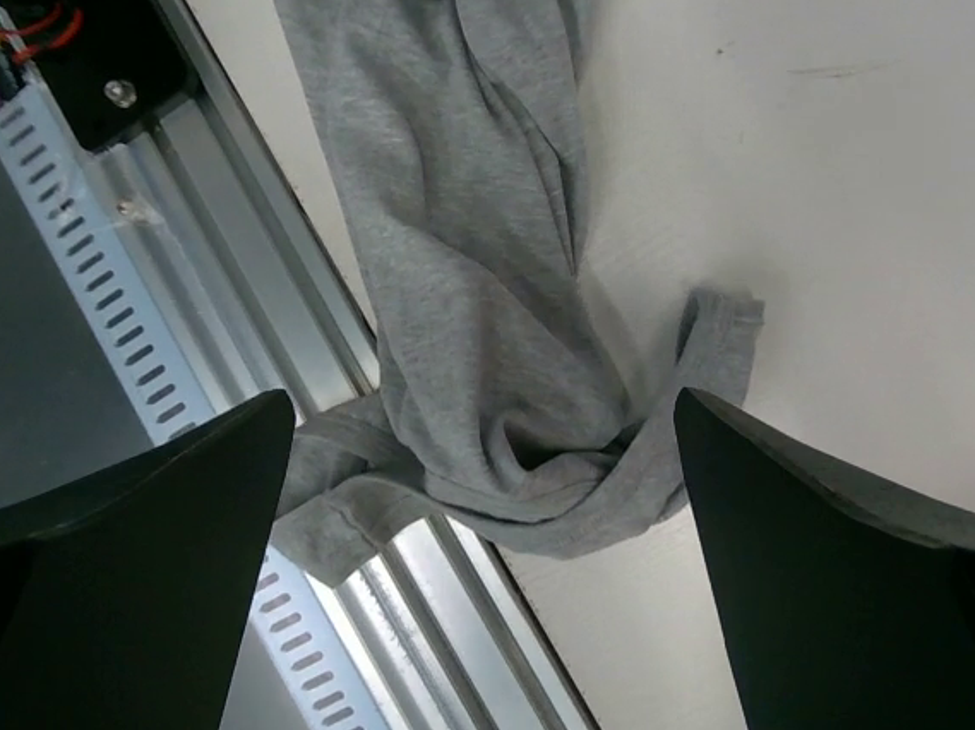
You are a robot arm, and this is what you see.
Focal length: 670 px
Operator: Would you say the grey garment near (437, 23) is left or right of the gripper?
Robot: left
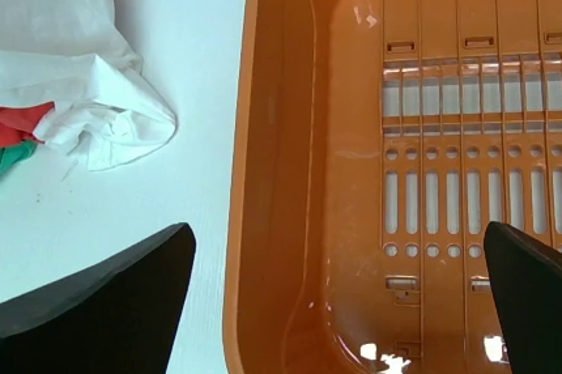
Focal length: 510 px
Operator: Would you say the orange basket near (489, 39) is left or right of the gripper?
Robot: right
